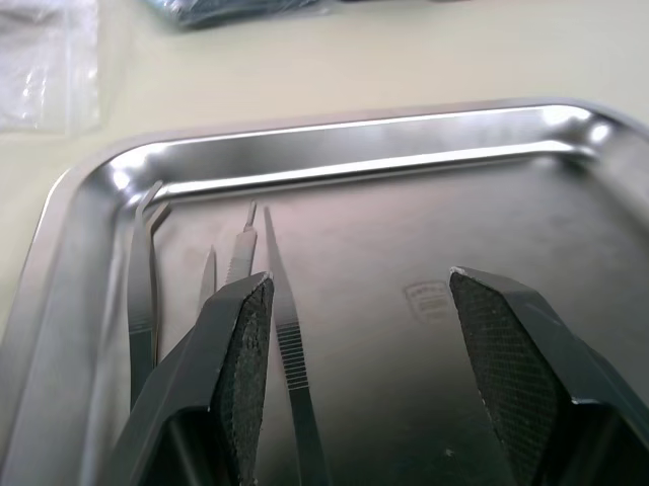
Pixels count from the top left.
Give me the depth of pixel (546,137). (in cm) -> 22.4
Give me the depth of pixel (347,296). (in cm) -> 15.8
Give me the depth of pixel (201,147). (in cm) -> 17.8
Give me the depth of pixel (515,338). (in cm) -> 7.0
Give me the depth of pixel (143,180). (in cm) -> 18.2
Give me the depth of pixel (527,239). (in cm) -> 18.9
